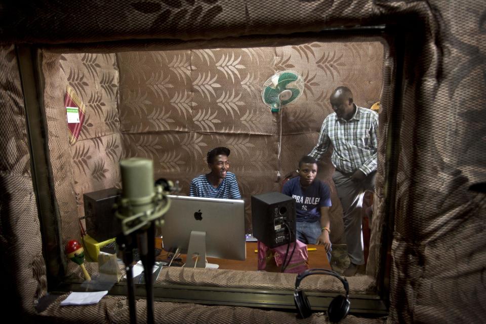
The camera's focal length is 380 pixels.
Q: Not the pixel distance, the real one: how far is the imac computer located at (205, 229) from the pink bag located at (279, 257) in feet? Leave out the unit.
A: 1.8
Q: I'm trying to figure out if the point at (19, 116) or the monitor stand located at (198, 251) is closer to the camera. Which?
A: point at (19, 116)
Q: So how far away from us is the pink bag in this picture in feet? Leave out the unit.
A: 8.9
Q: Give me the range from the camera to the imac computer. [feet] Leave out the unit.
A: 9.0
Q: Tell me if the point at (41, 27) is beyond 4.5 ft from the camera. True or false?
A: true
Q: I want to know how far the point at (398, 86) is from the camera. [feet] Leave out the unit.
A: 6.4
